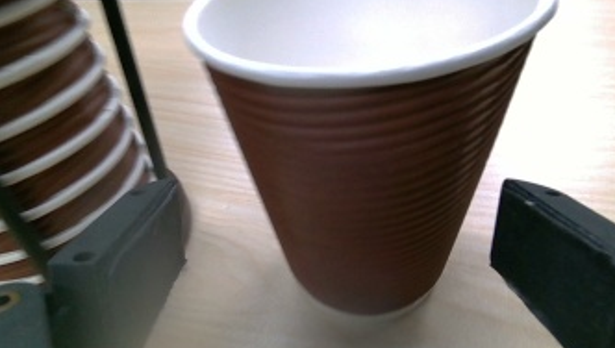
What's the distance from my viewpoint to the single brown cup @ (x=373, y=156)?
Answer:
The single brown cup @ (x=373, y=156) sits 8.5 cm from the camera.
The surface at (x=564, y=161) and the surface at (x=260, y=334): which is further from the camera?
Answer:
Of the two, the surface at (x=564, y=161) and the surface at (x=260, y=334), the farther is the surface at (x=564, y=161).
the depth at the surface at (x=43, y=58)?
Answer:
The camera is separated from the surface at (x=43, y=58) by 11.6 cm.
